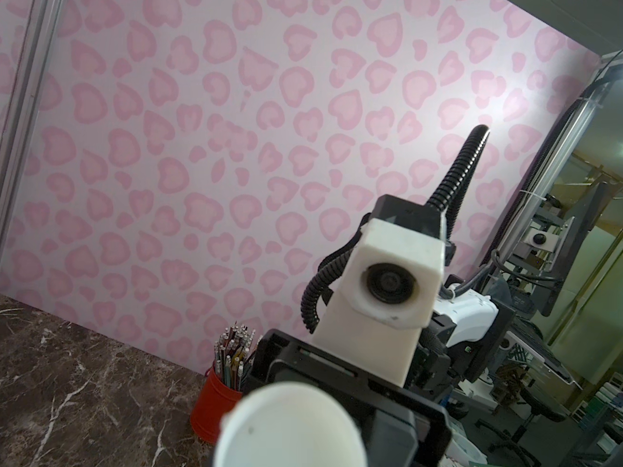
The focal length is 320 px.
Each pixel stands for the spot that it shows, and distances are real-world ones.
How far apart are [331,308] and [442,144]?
2.180 ft

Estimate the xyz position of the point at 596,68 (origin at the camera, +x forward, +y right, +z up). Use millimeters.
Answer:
(720, 580, 314)

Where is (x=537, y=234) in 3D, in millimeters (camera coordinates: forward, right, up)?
(749, 492, -4)

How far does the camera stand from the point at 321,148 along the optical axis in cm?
69.8

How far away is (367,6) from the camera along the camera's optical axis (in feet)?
2.148

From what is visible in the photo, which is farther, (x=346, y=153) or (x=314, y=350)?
(x=346, y=153)

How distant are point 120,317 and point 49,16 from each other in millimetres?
574

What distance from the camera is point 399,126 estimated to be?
0.711 metres

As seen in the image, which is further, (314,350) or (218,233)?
(218,233)

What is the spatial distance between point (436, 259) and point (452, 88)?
699 millimetres

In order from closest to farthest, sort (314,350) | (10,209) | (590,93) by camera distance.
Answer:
(314,350)
(10,209)
(590,93)

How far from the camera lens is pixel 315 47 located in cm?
65.6

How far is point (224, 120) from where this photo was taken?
0.658 meters

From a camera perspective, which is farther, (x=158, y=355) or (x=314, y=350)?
(x=158, y=355)

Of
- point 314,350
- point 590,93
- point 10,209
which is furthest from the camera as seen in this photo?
point 590,93

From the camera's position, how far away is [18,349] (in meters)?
0.515

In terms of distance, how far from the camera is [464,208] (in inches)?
29.97

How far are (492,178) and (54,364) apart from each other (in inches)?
37.40

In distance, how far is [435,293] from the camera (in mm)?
122

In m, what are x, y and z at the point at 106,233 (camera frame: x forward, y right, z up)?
(0.667, -0.450, 0.000)

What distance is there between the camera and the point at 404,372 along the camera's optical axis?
0.164 meters

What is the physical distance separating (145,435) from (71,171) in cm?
73.3

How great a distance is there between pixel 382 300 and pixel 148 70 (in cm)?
67.9
